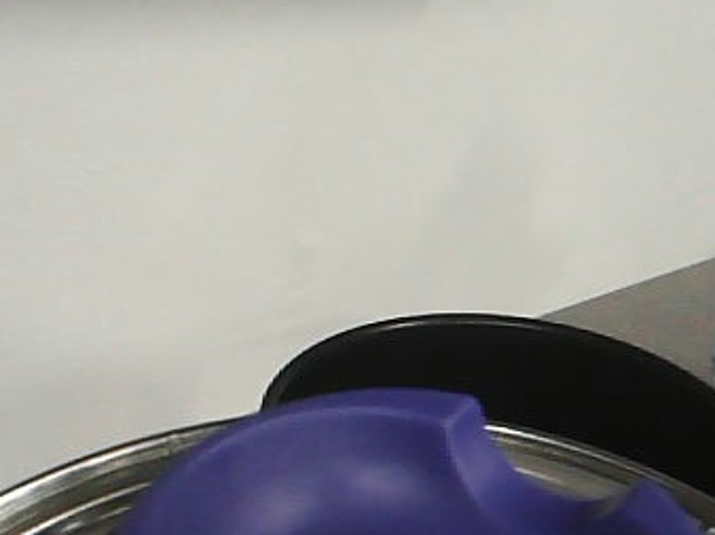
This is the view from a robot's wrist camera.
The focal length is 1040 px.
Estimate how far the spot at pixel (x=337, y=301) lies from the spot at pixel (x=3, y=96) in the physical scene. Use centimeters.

23.5 cm

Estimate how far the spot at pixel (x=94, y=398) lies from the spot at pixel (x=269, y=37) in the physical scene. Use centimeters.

20.6 cm

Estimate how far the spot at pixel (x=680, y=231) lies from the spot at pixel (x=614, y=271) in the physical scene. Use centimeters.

7.8 cm

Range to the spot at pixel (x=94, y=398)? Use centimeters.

54.8 cm

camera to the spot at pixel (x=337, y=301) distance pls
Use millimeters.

629 mm

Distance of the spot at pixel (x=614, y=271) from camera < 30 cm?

No

